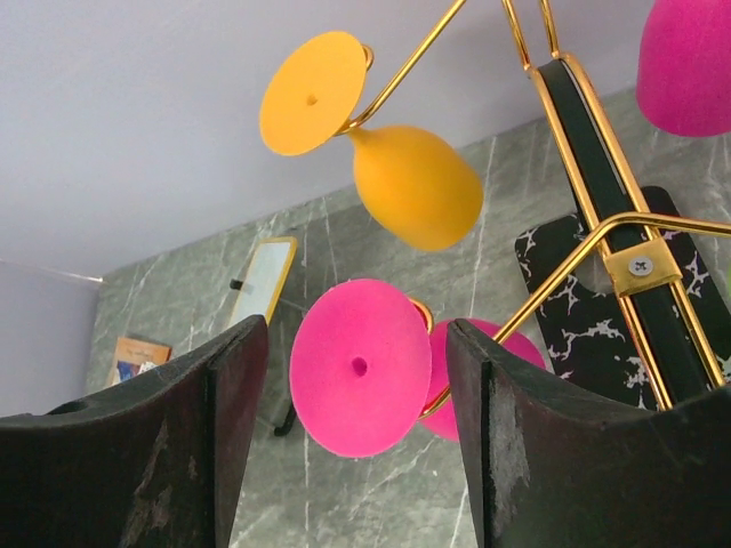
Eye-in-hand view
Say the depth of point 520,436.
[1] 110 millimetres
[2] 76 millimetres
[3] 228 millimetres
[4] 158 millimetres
[2] 76 millimetres
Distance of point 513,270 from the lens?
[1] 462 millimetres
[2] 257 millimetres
[1] 462 millimetres
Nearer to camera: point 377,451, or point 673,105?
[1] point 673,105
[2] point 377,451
[2] point 377,451
